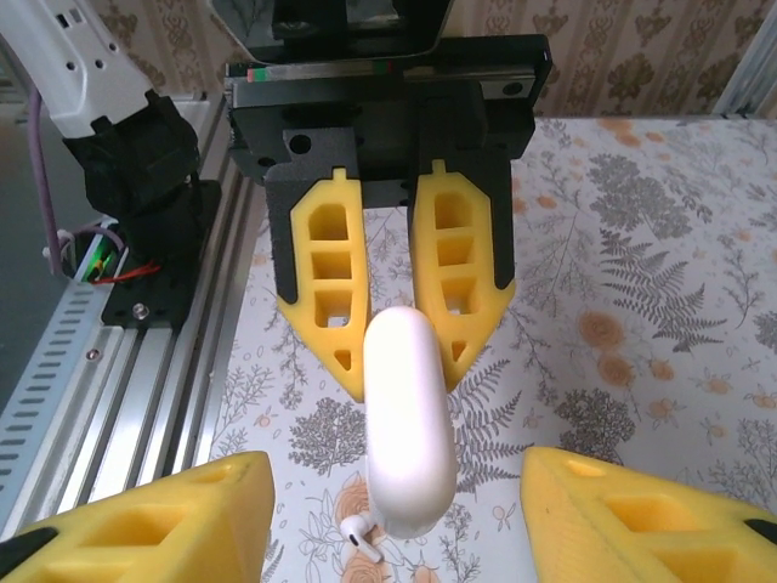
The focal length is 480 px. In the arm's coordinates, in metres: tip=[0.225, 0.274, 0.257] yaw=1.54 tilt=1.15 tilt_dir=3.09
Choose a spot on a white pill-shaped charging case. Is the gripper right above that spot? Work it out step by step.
White pill-shaped charging case: pixel (410, 450)
Where the gripper would land: (394, 494)
Gap right in the image ≈ 0.004 m
Gap up in the image ≈ 0.008 m
Image right, in the arm's axes = (cos(yaw), sin(yaw)) = (cos(1.54), sin(1.54)) = (0.031, 1.000)
Image up, in the arm's axes = (-sin(yaw), cos(yaw)) = (-1.000, 0.031)
Move = gap right * image right + gap up * image up = 0.004 * (0.031, 1.000) + 0.008 * (-1.000, 0.031) = (-0.008, 0.004) m
Goal = tip + move = (0.225, 0.274) + (-0.008, 0.004) = (0.217, 0.278) m
Distance to move = sqrt((-0.008)^2 + 0.004^2) = 0.009 m
Lined up (within 0.02 m)? 0.009 < 0.02, so yes
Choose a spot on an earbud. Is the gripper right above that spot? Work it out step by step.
Earbud: pixel (357, 525)
Where the gripper would land: (394, 494)
Gap right in the image ≈ -0.013 m
Gap up in the image ≈ 0.050 m, after correcting for the viewing angle (in raw pixels, the point is below the landing spot)
Image right, in the arm's axes = (cos(yaw), sin(yaw)) = (cos(1.54), sin(1.54)) = (0.031, 1.000)
Image up, in the arm's axes = (-sin(yaw), cos(yaw)) = (-1.000, 0.031)
Move = gap right * image right + gap up * image up = -0.013 * (0.031, 1.000) + 0.050 * (-1.000, 0.031) = (-0.050, -0.011) m
Goal = tip + move = (0.225, 0.274) + (-0.050, -0.011) = (0.175, 0.263) m
Distance to move = sqrt((-0.050)^2 + (-0.011)^2) = 0.051 m
Lined up (within 0.02 m)? 0.051 >= 0.02, so no
